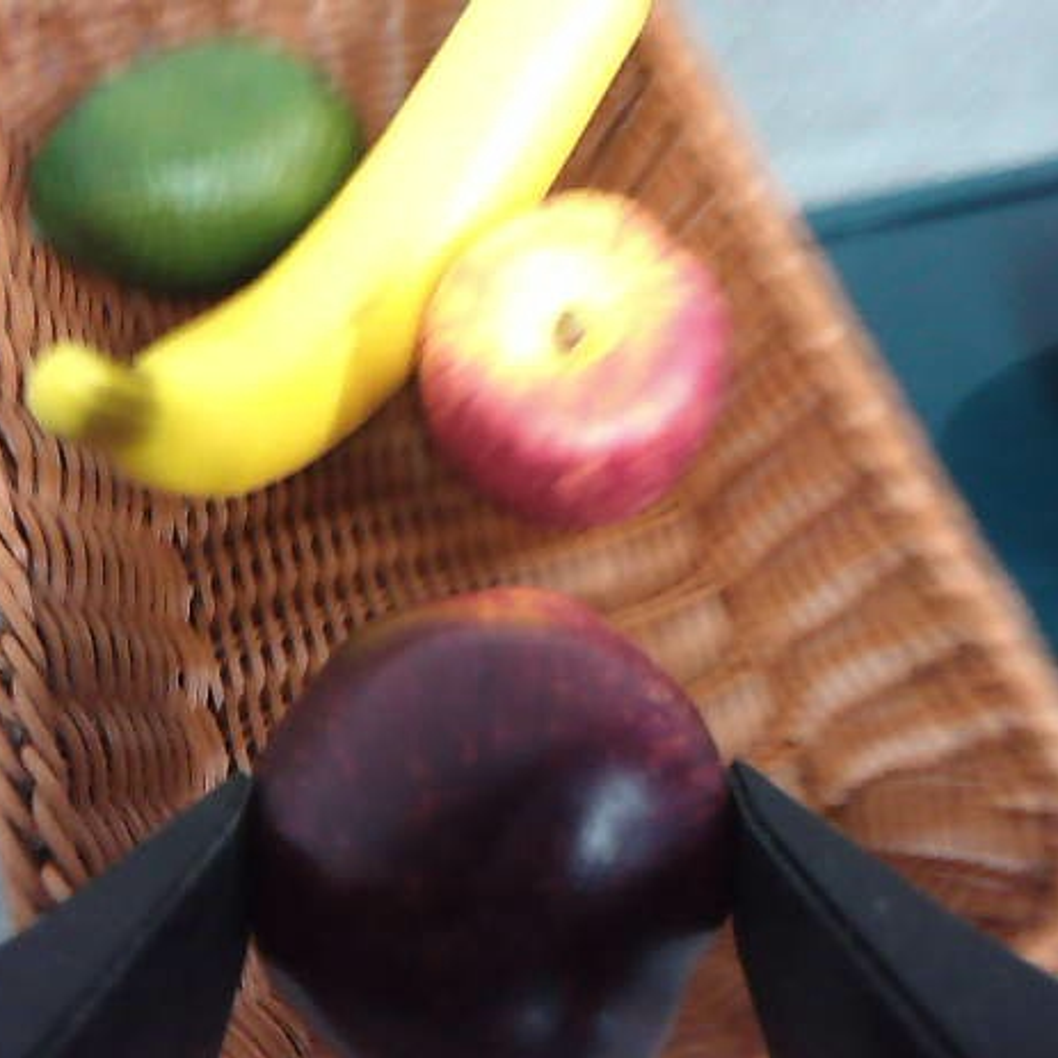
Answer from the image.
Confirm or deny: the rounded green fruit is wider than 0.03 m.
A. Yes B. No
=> A. Yes
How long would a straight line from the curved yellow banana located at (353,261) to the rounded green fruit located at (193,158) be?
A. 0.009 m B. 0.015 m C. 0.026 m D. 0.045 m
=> D. 0.045 m
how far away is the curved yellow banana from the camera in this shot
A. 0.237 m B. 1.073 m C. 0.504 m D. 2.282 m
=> A. 0.237 m
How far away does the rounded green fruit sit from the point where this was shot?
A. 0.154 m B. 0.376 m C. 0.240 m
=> C. 0.240 m
